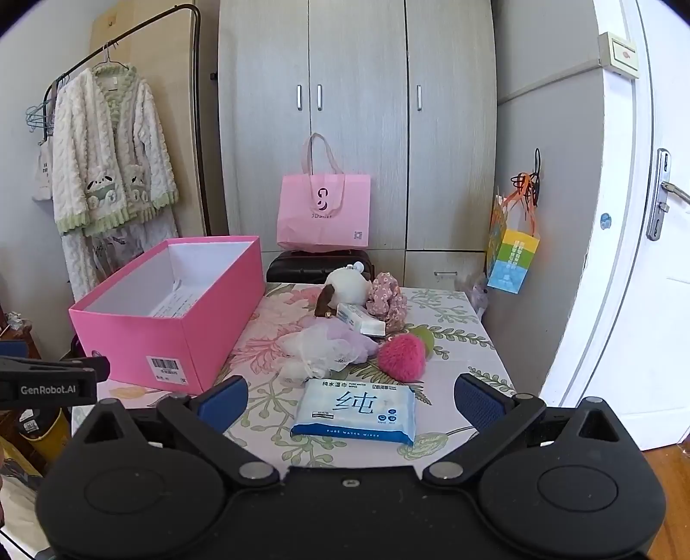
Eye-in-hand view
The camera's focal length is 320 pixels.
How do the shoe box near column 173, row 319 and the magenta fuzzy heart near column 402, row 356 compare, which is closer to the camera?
The shoe box
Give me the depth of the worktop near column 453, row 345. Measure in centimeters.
Approx. 44.6 centimeters
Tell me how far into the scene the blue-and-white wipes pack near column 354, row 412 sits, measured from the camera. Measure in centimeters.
Approx. 31.0 centimeters
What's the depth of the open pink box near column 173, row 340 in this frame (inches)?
Approx. 12.1 inches
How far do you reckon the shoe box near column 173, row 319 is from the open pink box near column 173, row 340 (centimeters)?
Approx. 2.8 centimeters
